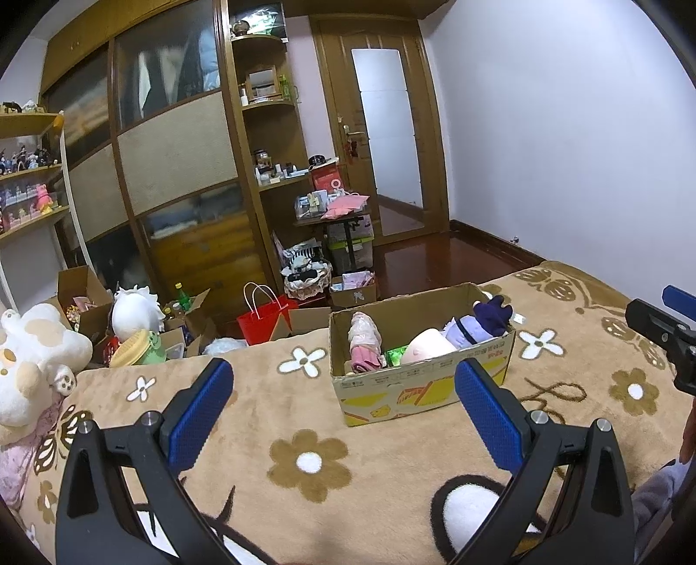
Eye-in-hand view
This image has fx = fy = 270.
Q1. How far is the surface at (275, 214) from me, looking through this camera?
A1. 5.0 ft

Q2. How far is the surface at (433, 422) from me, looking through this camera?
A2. 1.1 ft

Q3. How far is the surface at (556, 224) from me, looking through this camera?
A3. 3.8 ft

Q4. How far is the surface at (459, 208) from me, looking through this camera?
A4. 7.0 ft

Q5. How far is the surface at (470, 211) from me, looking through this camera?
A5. 6.5 ft

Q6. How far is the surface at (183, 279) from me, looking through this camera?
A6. 4.6 ft

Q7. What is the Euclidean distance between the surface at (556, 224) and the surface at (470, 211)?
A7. 2.9 ft

